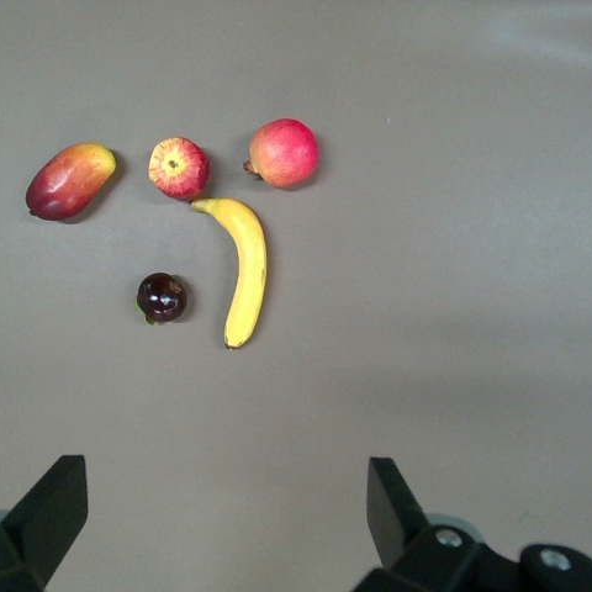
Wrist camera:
Operator: Is the apple @ (180, 163)'s width bigger than 5cm?
Robot: yep
Operator: How far off is the banana @ (234, 216) from whoever took this picture? Roughly is fine.
Robot: 57cm
Operator: Judging from the image, how far is the apple @ (180, 163) from the banana @ (234, 216)? Roughly is fine.
Robot: 9cm
